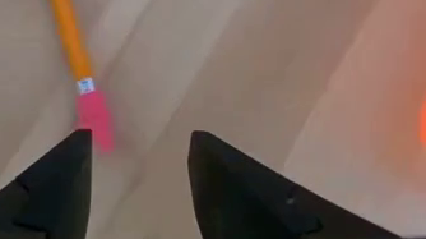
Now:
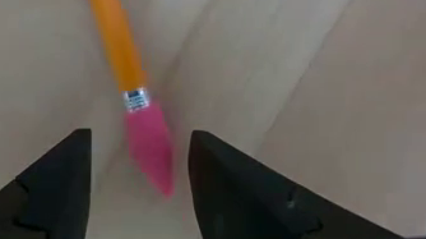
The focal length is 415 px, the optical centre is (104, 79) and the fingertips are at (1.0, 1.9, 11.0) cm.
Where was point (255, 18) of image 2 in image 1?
[171, 29]
